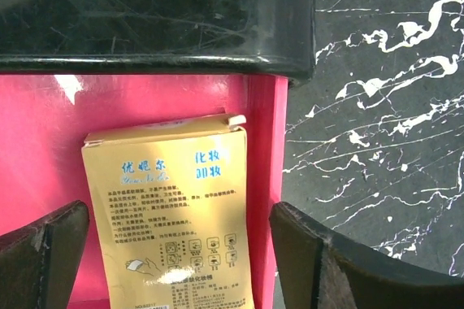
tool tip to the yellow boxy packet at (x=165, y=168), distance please It's 18 mm.
